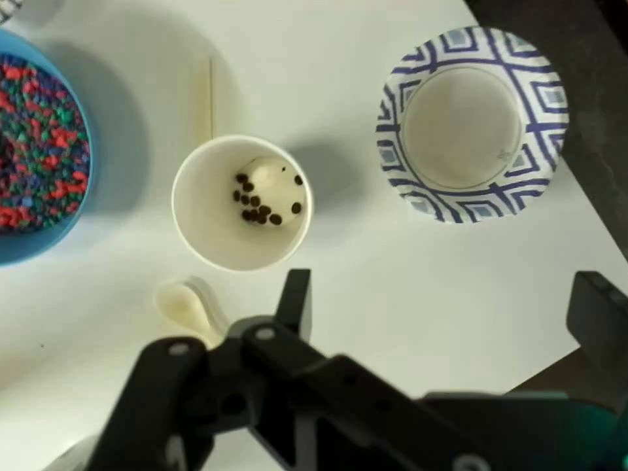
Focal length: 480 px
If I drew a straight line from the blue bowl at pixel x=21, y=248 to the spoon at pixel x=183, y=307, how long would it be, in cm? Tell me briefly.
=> Best guess: 13.1 centimeters.
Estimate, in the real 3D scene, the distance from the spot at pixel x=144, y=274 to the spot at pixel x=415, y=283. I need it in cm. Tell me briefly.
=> Looks like 23.8 centimeters.
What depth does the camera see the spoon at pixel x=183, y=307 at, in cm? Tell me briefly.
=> Approximately 43.6 centimeters.
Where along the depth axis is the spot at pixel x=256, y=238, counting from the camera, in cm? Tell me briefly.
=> About 38.4 centimeters.
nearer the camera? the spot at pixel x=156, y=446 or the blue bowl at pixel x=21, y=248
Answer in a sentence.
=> It's the spot at pixel x=156, y=446.
